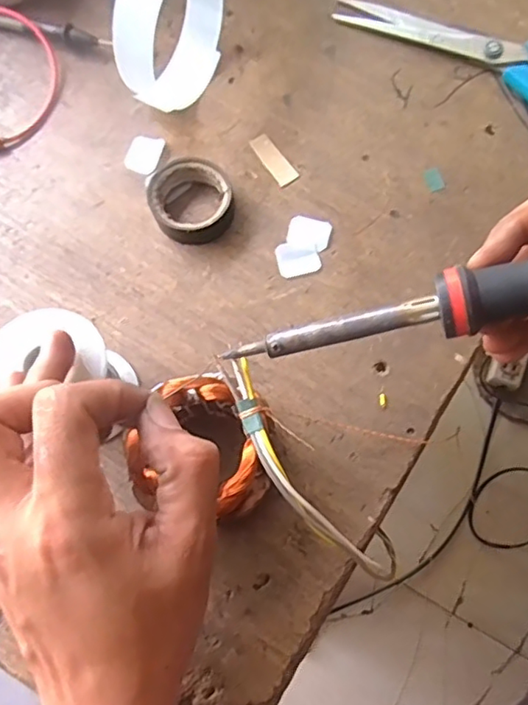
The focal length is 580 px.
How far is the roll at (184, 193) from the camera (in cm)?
34.0
